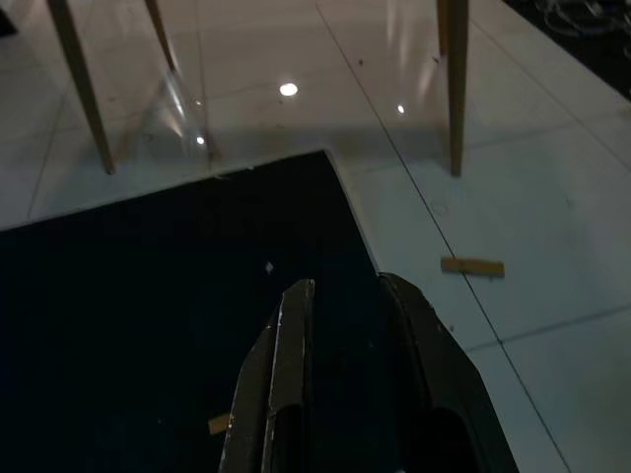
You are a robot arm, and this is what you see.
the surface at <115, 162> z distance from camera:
126.7 centimetres
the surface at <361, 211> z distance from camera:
106.2 centimetres
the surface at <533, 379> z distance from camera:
78.5 centimetres
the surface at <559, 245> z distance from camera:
94.8 centimetres
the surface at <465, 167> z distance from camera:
113.0 centimetres
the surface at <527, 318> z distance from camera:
85.5 centimetres
